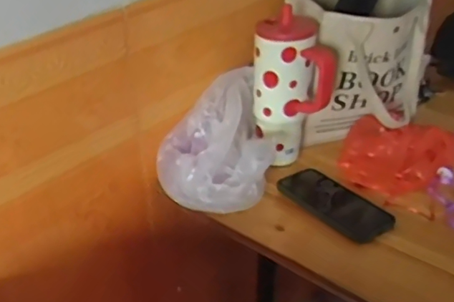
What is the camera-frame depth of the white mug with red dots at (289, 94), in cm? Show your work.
Edges: (287, 3), (284, 166)
Actual span across the line of sight ≈ 24.4 cm
Apparent span = √((287 − 284)² + (166 − 3)²) = 163 px
Focal length ≈ 510 px
Depth = focal length × actual span ÷ apparent span = 510 × 24.4 ÷ 163 = 76.3 cm
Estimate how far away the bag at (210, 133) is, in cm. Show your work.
Edges: (229, 71), (229, 213)
Actual span across the line of sight ≈ 21.2 cm
Apparent span = 213 − 71 = 142 px
Depth = focal length × actual span ÷ apparent span = 510 × 21.2 ÷ 142 = 76.1 cm
